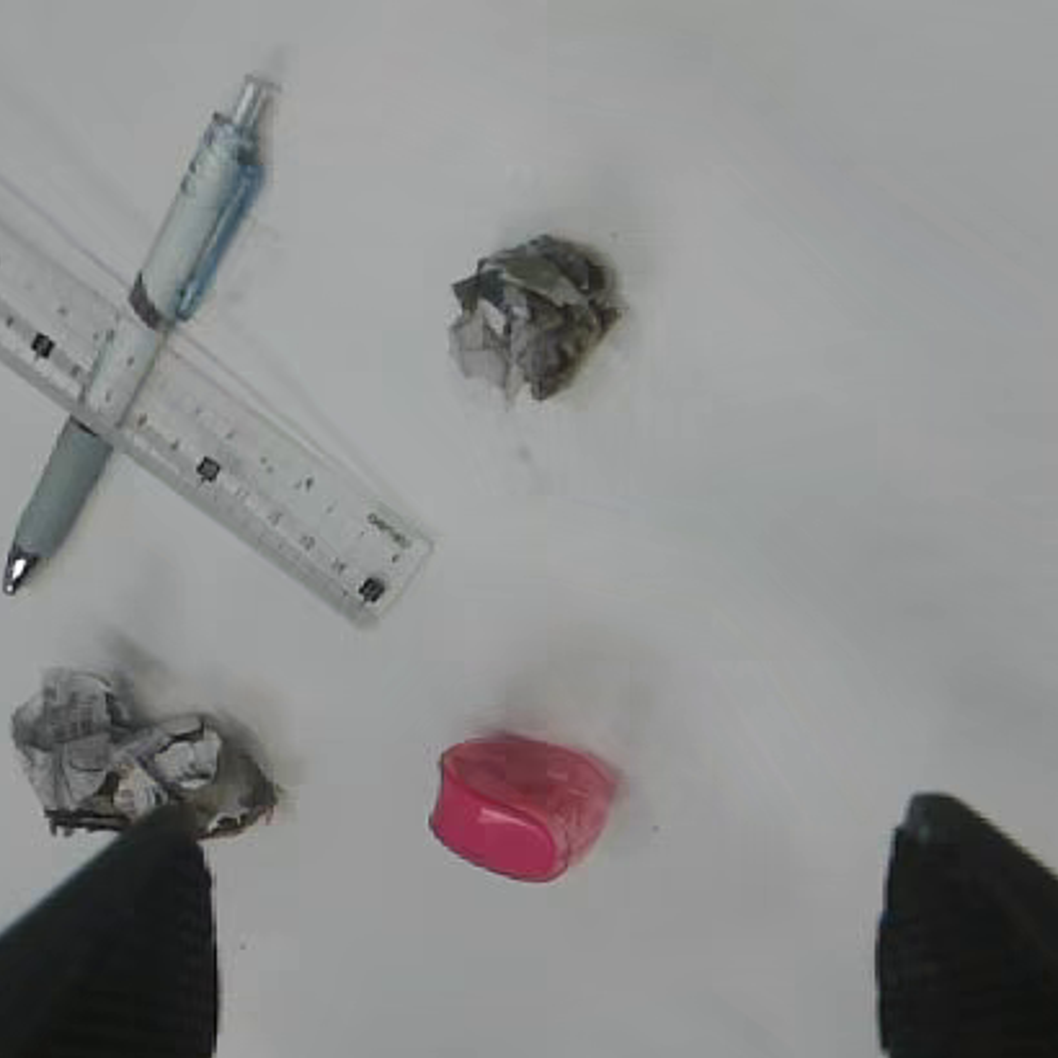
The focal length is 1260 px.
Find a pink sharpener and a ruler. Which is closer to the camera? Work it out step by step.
Pink sharpener: at (522, 811), depth ≈ 27.9 cm
Ruler: at (218, 450), depth ≈ 31.2 cm
Compare the depths: 27.9 < 31.2
Answer: pink sharpener
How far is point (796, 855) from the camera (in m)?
0.301
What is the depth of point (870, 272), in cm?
27.0
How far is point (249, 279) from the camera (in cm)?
31.0
